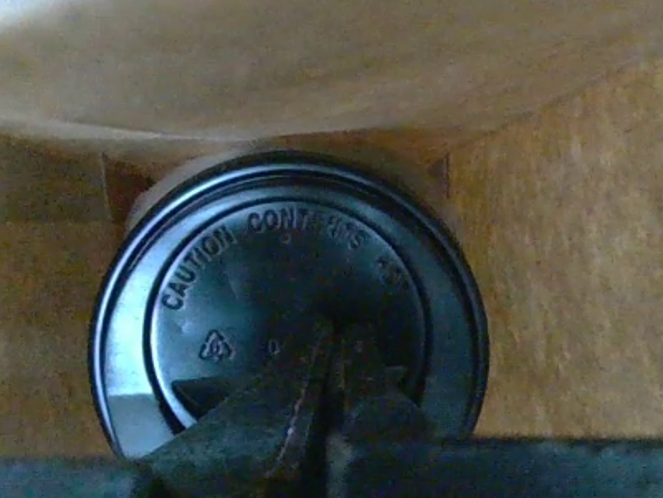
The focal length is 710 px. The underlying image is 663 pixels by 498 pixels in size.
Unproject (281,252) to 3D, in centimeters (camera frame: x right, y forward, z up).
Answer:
(-1.0, 14.4, -0.1)

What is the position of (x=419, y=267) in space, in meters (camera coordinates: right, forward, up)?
(0.018, 0.145, -0.004)

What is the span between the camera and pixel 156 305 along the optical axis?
14.4cm

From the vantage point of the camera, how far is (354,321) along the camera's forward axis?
0.146 meters

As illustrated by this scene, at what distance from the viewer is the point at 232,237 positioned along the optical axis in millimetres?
143

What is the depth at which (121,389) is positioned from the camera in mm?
146

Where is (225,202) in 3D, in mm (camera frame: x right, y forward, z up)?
(-21, 142, 9)

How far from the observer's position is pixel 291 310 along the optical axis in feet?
0.475

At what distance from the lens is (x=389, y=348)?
0.147m

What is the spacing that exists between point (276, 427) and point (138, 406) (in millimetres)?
67

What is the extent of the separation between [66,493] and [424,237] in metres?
0.115

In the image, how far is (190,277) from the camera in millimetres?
143

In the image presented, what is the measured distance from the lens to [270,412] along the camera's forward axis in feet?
0.308

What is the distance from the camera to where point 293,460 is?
0.080 m
